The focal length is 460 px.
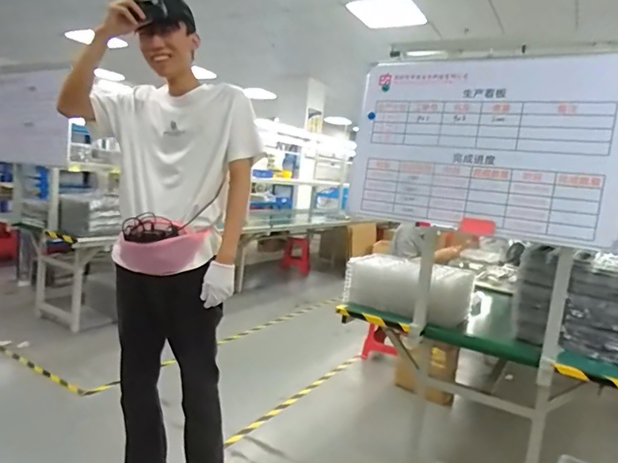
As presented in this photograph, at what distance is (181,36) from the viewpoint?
1.404 meters

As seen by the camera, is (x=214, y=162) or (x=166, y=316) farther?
(x=166, y=316)

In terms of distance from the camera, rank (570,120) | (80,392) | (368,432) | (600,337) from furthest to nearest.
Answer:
(80,392) → (368,432) → (600,337) → (570,120)

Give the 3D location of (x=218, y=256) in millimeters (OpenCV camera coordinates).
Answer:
(-282, 78, 1418)

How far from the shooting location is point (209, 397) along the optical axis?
160.1 centimetres

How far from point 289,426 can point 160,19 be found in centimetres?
191.6

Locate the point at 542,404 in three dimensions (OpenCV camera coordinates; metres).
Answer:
(0.864, 0.641, 1.690)

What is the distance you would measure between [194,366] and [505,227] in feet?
3.789

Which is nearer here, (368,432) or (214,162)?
(214,162)

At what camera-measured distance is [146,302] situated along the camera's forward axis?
1587mm

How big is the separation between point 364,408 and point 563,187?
5.201 feet

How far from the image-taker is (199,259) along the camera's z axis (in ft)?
4.653

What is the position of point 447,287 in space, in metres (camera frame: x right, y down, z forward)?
(0.513, 0.207, 1.693)

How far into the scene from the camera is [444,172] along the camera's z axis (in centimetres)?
158.1

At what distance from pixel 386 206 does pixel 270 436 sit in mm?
1303

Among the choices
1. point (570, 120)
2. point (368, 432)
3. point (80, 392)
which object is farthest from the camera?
point (80, 392)

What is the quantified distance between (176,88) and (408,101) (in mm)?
809

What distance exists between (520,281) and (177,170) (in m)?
1.289

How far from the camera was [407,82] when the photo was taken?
5.461 ft

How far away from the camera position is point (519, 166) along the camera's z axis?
147.0 centimetres

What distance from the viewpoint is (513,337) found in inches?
66.60

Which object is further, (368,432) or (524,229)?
(368,432)

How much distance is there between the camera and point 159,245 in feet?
4.592
